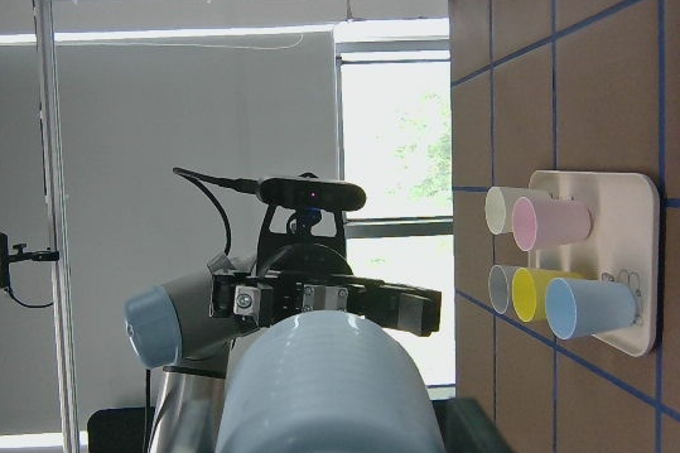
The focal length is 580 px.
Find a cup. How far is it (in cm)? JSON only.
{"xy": [582, 307], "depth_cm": 68.7}
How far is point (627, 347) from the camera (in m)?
0.720
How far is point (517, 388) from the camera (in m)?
1.060
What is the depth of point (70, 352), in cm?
128.5
